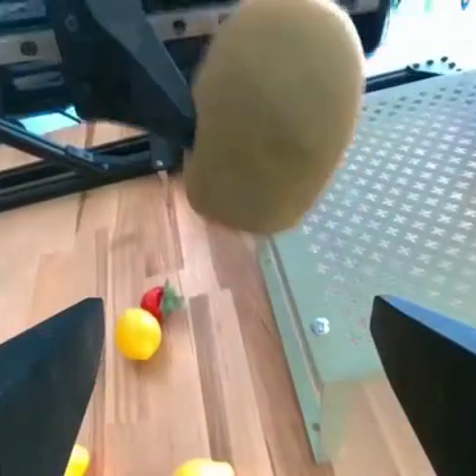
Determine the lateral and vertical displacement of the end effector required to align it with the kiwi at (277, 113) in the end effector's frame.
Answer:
Right 0.8 cm, up 4.7 cm
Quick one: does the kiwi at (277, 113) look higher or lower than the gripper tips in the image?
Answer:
Higher
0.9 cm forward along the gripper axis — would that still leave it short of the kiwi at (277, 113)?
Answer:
Yep
